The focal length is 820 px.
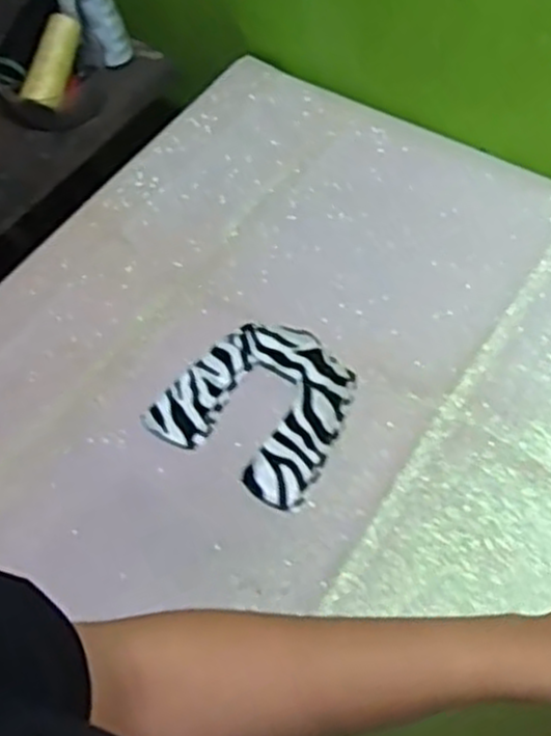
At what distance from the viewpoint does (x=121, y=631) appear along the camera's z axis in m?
0.387

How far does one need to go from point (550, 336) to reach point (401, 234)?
17.7 cm

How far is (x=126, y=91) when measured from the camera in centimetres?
94.5

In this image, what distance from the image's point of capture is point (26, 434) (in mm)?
730

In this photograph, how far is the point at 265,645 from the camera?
1.295ft

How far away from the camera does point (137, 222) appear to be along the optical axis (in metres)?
0.808

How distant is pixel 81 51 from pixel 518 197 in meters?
0.515

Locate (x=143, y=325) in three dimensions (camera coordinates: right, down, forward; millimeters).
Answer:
(-118, -41, 756)

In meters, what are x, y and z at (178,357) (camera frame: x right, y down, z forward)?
(-0.083, -0.012, 0.736)

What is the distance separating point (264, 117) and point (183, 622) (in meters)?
0.608

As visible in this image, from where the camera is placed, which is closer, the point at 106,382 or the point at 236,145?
the point at 106,382

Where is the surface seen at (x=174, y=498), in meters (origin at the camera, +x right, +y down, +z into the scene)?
(-0.078, 0.102, 0.675)

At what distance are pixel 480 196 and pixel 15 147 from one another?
523mm

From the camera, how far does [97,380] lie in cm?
74.1

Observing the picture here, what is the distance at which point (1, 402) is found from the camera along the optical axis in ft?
2.428

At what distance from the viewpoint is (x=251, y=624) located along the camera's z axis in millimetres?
402

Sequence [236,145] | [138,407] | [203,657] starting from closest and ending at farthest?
[203,657], [138,407], [236,145]

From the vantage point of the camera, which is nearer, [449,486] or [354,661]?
[354,661]

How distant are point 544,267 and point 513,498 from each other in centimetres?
22.4

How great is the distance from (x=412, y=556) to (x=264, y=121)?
19.02 inches

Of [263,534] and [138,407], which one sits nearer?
[263,534]

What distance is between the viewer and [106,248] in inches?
31.34

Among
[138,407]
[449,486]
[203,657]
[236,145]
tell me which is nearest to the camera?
[203,657]
